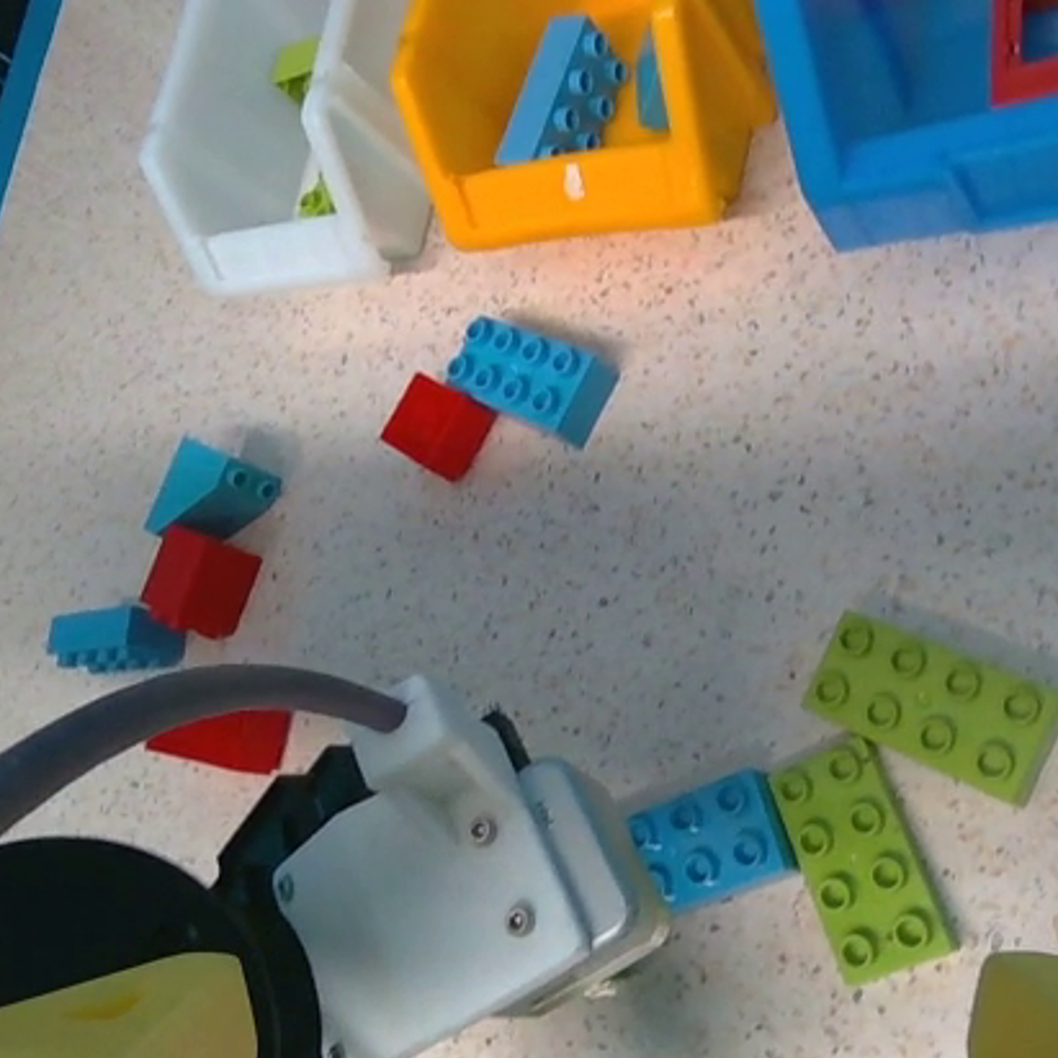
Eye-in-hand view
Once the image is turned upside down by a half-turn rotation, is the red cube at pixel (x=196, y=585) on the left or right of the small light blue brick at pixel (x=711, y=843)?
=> right
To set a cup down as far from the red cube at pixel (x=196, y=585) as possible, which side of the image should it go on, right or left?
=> right
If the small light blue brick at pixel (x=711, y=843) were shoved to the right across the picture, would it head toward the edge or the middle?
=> the edge
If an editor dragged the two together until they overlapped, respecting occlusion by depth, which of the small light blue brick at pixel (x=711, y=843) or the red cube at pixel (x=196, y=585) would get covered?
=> the red cube
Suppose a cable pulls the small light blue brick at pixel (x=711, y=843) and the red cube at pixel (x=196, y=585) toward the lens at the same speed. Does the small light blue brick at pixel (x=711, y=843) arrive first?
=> yes
